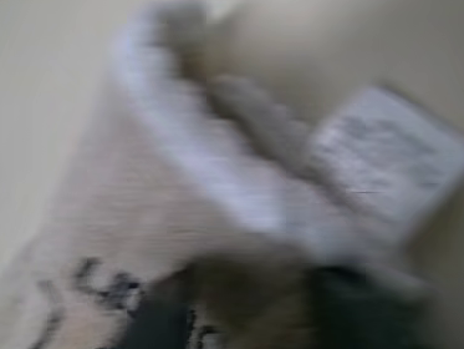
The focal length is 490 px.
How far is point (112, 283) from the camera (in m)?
0.120
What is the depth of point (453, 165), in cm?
8.6
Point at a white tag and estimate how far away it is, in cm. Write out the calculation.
Position in the image: (378, 150)
Edge pixels: (349, 199), (427, 114)
Size in pixels = √((427 − 349)² + (199 − 114)²) = 115 px
Physical size ≈ 2.1 cm
Distance = focal length × physical size ÷ size in pixels = 490 × 2.1 ÷ 115 = 8.9 cm
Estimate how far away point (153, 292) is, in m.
0.087
